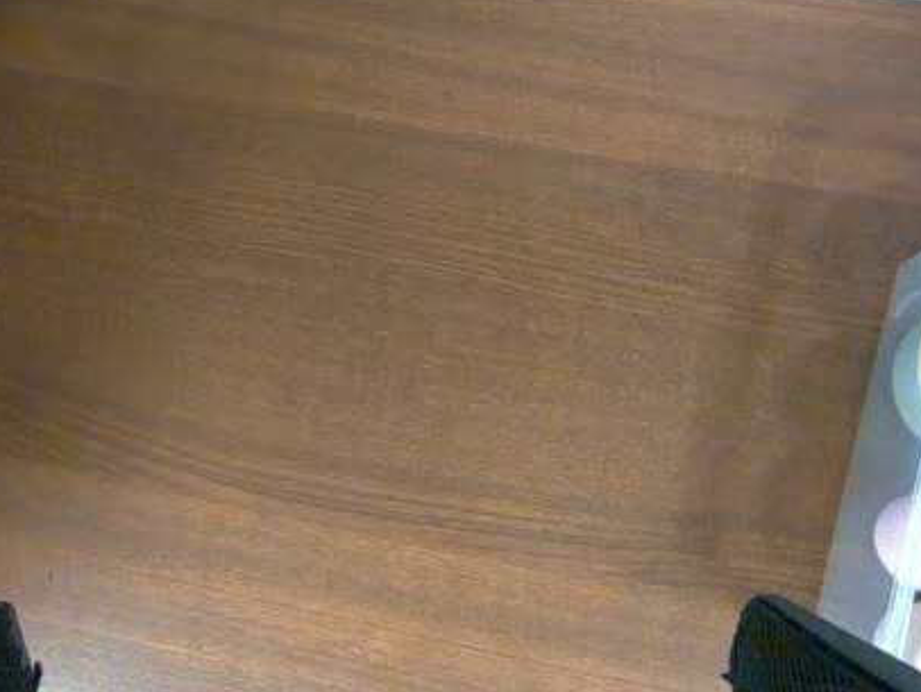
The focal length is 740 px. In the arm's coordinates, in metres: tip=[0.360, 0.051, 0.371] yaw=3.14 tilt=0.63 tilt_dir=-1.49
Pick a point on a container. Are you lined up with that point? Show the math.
Container: pixel (876, 491)
Going straight down, the gripper lands at: (425, 533)
Offset right in the picture ≈ 0.257 m
Offset up in the picture ≈ 0.027 m
Picture right, in the arm's axes = (cos(yaw), sin(yaw)) = (cos(3.14), sin(3.14)) = (-1.000, 0.002)
Picture up, in the arm's axes = (-sin(yaw), cos(yaw)) = (-0.002, -1.000)
Move = offset right * picture right + offset up * picture up = 0.257 * (-1.000, 0.002) + 0.027 * (-0.002, -1.000) = (-0.257, -0.026) m
Target = tip + move = (0.360, 0.051) + (-0.257, -0.026) = (0.103, 0.025) m
Distance to move = sqrt((-0.257)^2 + (-0.026)^2) = 0.258 m
Lined up (within 0.02 m)? 0.258 >= 0.02, so no
